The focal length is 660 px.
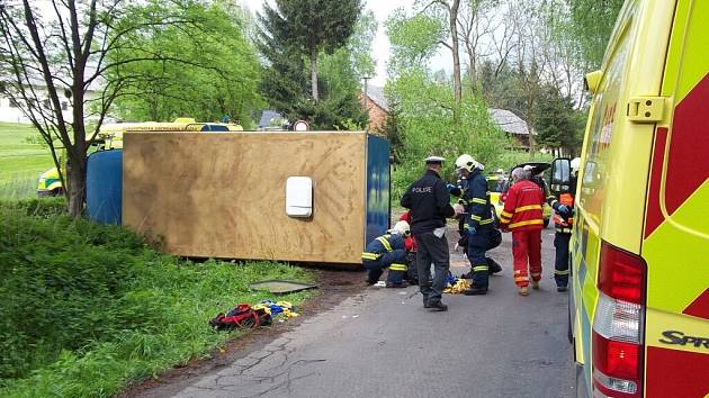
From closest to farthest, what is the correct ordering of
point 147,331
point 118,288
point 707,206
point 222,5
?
point 707,206 → point 147,331 → point 118,288 → point 222,5

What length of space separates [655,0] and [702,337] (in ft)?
3.88

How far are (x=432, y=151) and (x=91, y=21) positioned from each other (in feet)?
44.8

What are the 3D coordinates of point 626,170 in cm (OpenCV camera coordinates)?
(95, -10, 231)

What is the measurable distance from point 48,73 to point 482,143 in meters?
14.5

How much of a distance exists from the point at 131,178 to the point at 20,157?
3578 centimetres

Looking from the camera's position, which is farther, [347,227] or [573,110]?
[573,110]

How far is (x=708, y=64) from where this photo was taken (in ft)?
7.34

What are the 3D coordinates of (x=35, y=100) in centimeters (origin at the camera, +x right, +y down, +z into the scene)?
(-509, -157, 1053)

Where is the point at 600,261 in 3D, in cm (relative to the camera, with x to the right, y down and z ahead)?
(92, 23, 247)

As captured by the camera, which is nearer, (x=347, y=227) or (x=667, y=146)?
(x=667, y=146)

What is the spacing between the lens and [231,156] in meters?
10.4

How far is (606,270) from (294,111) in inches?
1366

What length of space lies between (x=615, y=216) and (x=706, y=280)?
0.36m

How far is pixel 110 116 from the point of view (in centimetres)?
2078

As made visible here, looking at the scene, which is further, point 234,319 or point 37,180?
point 37,180

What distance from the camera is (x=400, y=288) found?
9172 millimetres

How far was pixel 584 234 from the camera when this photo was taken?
3512 millimetres

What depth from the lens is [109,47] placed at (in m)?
11.1

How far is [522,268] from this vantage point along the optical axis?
855cm

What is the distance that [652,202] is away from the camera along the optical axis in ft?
7.44

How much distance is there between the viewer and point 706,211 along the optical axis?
223 centimetres

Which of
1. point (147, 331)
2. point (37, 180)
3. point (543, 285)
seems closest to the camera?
point (147, 331)
